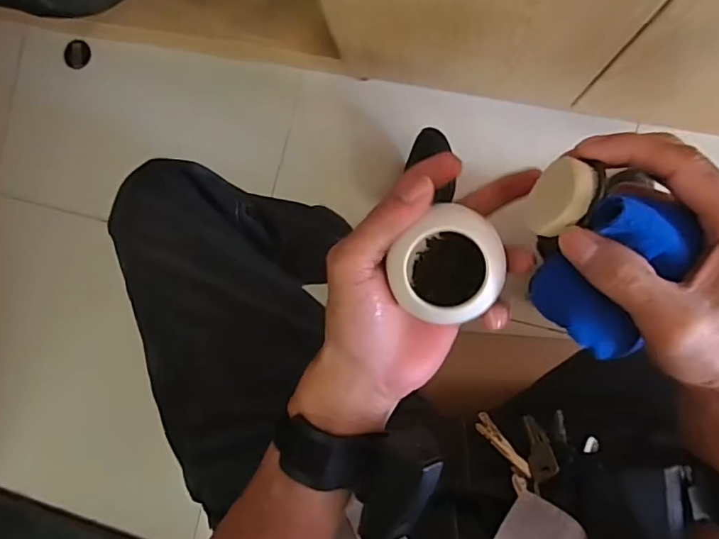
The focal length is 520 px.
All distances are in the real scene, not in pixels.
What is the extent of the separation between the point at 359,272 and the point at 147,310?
30.0 cm

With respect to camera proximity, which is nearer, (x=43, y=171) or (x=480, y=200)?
(x=480, y=200)

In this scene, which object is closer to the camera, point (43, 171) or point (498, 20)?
point (498, 20)

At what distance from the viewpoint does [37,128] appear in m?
1.034

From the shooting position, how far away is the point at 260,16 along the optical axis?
938 millimetres

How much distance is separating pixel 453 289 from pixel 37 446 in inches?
42.29

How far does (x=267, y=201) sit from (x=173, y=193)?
0.148 metres

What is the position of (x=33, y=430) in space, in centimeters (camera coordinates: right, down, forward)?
(-66.5, 32.7, 103.2)

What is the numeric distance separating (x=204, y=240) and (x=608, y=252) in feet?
1.180

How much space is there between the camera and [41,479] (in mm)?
1024

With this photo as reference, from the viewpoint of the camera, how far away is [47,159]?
1.041 meters

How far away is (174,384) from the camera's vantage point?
460mm

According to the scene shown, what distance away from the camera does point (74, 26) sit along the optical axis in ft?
3.294

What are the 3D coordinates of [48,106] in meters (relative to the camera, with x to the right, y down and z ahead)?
(-0.633, -0.332, 1.033)

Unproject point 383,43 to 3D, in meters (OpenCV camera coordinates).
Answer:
(0.034, -0.323, 0.746)

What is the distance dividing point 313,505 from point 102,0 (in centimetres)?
93.4

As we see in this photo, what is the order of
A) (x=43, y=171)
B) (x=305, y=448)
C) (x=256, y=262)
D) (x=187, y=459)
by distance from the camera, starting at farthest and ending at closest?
(x=43, y=171), (x=256, y=262), (x=187, y=459), (x=305, y=448)

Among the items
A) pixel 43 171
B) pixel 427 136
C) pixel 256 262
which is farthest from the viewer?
pixel 43 171

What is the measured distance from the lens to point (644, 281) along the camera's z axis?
232 mm

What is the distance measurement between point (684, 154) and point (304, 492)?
0.262 meters

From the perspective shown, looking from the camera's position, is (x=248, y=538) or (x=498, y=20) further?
(x=498, y=20)

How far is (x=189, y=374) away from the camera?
0.451 metres

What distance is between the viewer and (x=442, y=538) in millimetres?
369
